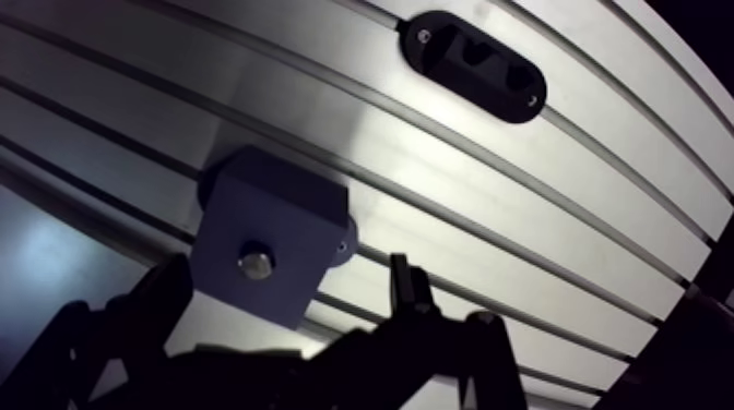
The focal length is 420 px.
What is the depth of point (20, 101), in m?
0.247
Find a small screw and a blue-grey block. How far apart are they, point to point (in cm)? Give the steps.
Small screw: at (424, 34), depth ≈ 23.9 cm
Blue-grey block: at (276, 206), depth ≈ 21.4 cm
Gap across the image ≈ 13.5 cm
Depth gap = 23.9 - 21.4 = 2.5 cm
Total distance = sqrt(gap across the image^2 + depth gap^2) = sqrt(13.5^2 + 2.5^2) = 13.7 cm
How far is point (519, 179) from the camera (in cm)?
29.1
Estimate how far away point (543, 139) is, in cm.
27.3
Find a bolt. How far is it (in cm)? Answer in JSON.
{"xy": [256, 265], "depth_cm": 21.6}
